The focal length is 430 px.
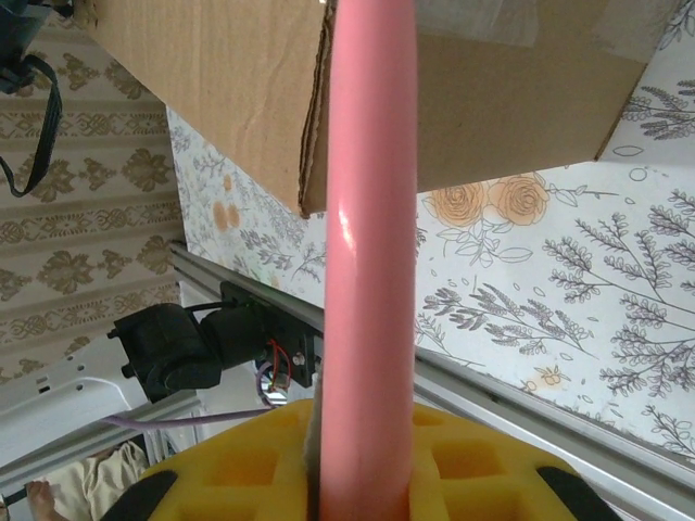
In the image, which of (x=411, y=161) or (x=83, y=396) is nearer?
(x=411, y=161)

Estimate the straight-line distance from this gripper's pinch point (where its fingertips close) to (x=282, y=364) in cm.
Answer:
38.7

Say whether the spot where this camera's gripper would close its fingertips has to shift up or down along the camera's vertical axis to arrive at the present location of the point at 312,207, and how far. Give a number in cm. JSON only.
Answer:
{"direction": "up", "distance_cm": 4.7}

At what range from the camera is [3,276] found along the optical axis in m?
0.584

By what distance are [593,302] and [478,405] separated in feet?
0.359

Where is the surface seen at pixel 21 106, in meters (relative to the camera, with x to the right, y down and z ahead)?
(-0.441, -0.205, 0.561)

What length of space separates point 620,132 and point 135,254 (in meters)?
0.696

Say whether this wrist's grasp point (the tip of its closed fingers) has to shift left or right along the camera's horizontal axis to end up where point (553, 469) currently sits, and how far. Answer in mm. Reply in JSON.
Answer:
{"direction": "right", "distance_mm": 29}

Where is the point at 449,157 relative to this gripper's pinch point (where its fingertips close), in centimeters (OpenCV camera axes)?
(2.7, -6.5, 3.0)

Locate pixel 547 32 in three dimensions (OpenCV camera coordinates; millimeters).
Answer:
(57, -66, 120)

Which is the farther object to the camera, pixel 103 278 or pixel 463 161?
pixel 103 278

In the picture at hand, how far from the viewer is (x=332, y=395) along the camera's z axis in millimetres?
63

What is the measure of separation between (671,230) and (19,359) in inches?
30.57

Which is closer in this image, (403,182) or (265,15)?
(403,182)

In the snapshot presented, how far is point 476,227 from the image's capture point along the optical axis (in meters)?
0.252

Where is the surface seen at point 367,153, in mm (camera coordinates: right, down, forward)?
(2, -16, 62)

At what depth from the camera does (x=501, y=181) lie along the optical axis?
233 mm

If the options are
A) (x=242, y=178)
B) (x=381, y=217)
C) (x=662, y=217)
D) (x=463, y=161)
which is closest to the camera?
(x=381, y=217)

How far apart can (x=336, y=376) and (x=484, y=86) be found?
92 millimetres

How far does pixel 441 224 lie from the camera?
271 mm

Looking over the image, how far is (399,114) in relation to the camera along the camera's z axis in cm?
6.3

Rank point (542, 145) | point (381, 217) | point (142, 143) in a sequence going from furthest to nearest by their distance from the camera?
1. point (142, 143)
2. point (542, 145)
3. point (381, 217)

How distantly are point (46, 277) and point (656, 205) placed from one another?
0.728 m

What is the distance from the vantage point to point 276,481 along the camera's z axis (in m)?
0.063

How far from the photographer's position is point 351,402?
2.40 inches

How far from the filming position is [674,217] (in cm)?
17.6

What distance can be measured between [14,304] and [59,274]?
0.222 feet
